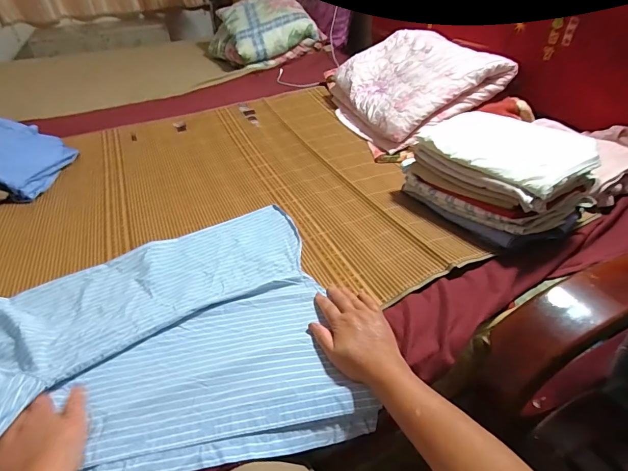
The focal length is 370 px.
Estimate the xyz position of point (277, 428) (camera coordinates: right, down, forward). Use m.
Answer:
(-0.045, 0.237, 0.461)

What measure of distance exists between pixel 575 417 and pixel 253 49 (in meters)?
1.470

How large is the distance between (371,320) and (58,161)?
88.3 cm

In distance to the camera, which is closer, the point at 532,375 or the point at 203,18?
the point at 532,375

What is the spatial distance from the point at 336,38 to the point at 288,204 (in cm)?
111.0

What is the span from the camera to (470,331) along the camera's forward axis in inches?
21.12

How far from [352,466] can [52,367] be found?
0.439 metres

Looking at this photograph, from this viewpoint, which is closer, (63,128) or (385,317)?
(385,317)

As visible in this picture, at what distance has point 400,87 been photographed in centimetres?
105.1

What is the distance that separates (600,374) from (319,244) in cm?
51.3

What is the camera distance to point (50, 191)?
884 mm

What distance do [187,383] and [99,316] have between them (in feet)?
0.653

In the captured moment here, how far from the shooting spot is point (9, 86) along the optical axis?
160.2 cm

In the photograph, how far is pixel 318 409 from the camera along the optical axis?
48.1 centimetres

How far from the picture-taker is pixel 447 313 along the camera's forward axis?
22.28 inches

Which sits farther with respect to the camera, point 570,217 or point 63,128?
point 63,128

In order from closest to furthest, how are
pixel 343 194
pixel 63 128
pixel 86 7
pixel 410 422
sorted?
1. pixel 410 422
2. pixel 343 194
3. pixel 63 128
4. pixel 86 7

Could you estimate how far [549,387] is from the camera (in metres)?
0.589

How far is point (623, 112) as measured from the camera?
79.8 cm

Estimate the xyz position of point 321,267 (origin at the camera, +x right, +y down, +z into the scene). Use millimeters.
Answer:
(13, 58, 671)

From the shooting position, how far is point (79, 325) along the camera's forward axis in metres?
0.563

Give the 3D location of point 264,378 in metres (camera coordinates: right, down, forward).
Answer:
(-0.066, 0.191, 0.500)

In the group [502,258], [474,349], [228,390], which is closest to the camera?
[228,390]
